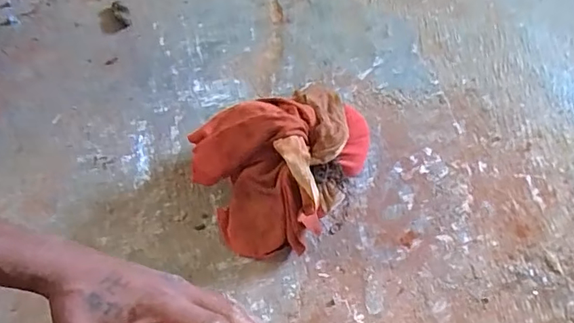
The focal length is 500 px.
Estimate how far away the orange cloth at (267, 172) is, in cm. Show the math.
Edge pixels: (188, 141), (369, 141)
Actual size ≈ 21.0 cm
Size in pixels = 369 − 188 = 181 px
Distance = focal length × actual size ÷ size in pixels = 500 × 21.0 ÷ 181 = 58.0 cm
